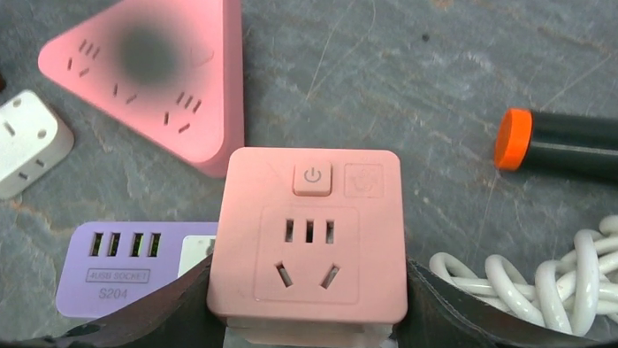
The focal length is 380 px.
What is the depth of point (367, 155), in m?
0.129
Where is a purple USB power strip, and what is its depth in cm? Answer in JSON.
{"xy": [131, 266], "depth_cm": 18.4}
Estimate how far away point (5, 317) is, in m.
0.216
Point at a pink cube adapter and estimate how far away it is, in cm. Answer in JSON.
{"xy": [308, 243], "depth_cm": 11.7}
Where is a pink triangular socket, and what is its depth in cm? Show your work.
Position in the image: (157, 74)
Edges: (64, 88), (242, 88)
Size in the image = 242 - 64 = 178 px
True size ~ 11.1 cm
Distance = focal length * true size / size in the image = 380 * 11.1 / 178 = 23.7 cm
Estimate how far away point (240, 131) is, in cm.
22.7
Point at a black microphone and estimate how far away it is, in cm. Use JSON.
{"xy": [596, 146], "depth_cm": 18.7}
